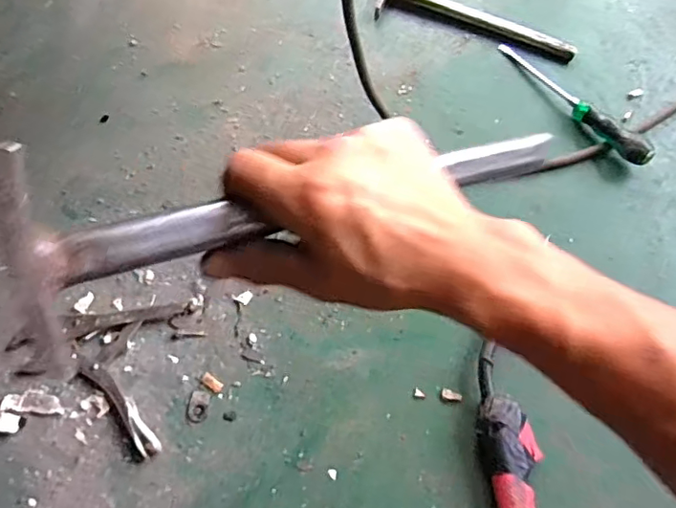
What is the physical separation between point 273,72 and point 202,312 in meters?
0.375

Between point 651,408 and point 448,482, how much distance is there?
409 mm

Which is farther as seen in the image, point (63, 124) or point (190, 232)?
point (63, 124)

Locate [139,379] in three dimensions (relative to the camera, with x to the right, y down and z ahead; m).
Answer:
(-0.234, 0.147, 0.638)

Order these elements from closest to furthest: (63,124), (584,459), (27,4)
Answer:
(584,459) < (63,124) < (27,4)

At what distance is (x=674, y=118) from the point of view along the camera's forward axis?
0.777 metres

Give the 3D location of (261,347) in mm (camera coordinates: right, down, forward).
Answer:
(-91, 111, 642)

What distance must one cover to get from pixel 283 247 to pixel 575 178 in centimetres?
59.0

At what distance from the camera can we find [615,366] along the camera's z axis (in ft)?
0.738

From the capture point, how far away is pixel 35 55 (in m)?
0.812

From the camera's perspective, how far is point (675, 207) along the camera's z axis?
0.719 meters

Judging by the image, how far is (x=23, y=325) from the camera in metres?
0.661

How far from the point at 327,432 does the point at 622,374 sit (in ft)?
1.414

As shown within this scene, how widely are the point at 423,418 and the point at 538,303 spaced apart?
1.349 ft

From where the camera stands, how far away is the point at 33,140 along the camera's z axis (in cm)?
75.1

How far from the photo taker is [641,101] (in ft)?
2.565

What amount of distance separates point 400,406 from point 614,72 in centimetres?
58.5

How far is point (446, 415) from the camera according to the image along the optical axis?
24.15 inches

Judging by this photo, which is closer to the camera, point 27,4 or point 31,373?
point 31,373

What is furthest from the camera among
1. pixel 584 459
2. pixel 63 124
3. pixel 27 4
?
pixel 27 4

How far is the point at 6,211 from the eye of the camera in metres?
0.213

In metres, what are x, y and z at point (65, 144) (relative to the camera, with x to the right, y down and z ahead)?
(-0.375, -0.150, 0.744)
